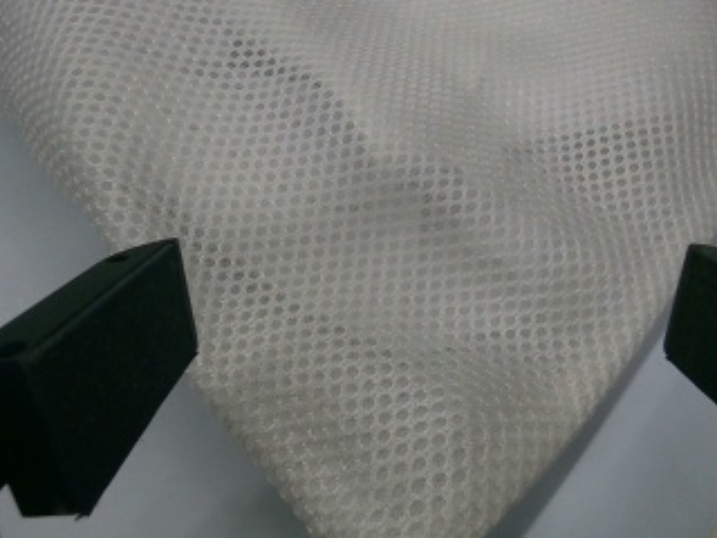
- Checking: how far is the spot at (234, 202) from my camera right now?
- 13.8 centimetres
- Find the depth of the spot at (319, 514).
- 9.9 centimetres
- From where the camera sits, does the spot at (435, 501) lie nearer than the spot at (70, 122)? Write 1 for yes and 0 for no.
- 1
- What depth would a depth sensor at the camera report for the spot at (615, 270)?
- 13.5 centimetres
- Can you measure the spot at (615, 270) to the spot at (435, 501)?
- 8.4 centimetres
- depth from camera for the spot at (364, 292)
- 13.4 centimetres
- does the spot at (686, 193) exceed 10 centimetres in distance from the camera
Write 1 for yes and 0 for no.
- 1
